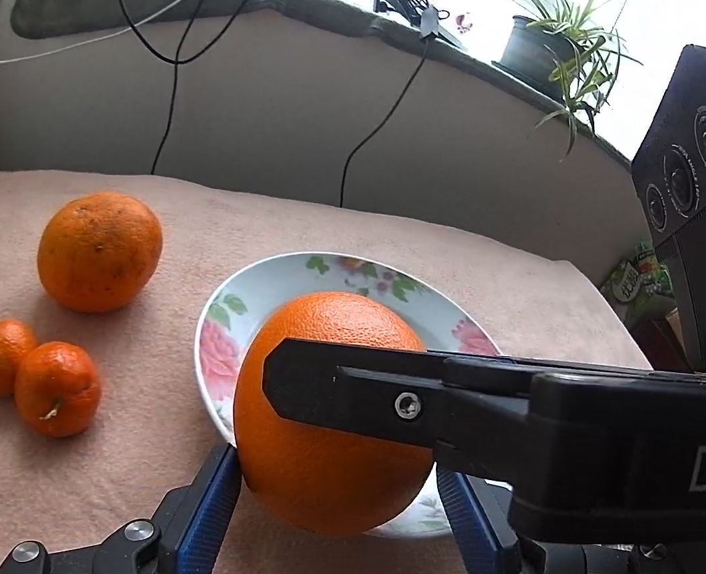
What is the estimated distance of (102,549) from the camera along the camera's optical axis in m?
0.056

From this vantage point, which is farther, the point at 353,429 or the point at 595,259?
the point at 595,259

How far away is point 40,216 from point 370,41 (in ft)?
1.245

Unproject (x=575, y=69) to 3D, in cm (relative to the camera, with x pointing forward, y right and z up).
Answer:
(43.9, 29.8, 30.5)

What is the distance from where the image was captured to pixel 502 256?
446 millimetres

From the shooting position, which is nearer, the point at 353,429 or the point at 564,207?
the point at 353,429

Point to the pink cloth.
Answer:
(15,534)

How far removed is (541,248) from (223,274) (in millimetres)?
623

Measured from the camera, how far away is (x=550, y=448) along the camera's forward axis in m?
0.037

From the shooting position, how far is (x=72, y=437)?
0.458 ft

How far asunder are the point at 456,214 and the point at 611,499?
23.36 inches

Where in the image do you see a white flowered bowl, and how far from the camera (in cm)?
(281, 278), 23.5 cm

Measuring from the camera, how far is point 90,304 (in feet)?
0.591

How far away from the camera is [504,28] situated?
108.3 cm

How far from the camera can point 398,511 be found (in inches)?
3.85

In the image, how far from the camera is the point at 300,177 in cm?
49.4

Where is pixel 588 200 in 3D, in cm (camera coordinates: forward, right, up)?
(65.2, 42.8, 17.1)

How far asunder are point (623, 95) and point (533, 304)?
1.472 m

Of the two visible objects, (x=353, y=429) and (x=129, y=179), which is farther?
(x=129, y=179)
